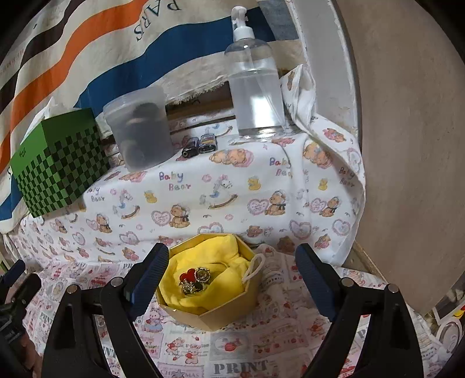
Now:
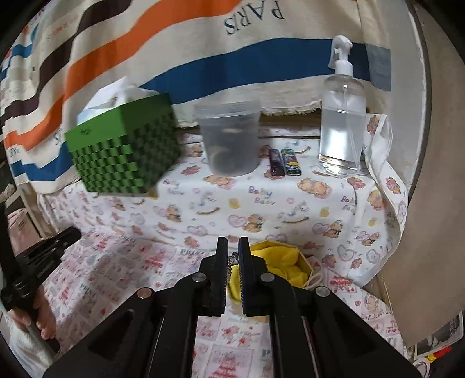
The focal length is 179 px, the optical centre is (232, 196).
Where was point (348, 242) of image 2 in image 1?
[298, 214]
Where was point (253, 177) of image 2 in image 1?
[165, 164]
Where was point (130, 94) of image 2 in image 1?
[53, 111]
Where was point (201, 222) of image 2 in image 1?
[128, 227]
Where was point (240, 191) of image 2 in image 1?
[151, 180]
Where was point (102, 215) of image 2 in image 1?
[53, 244]
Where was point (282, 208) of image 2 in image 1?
[201, 189]
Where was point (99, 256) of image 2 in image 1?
[55, 284]
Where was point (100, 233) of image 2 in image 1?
[56, 264]
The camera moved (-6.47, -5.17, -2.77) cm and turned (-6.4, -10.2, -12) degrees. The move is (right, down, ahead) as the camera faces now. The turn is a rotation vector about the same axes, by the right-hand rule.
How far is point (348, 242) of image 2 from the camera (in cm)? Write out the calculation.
Match in image 1: (298, 214)
Lens distortion: too large to triangulate
Estimated depth ≈ 23.1 cm
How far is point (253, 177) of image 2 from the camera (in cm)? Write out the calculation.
Match in image 1: (165, 164)
Lens distortion: too large to triangulate
Estimated depth ≈ 24.6 cm
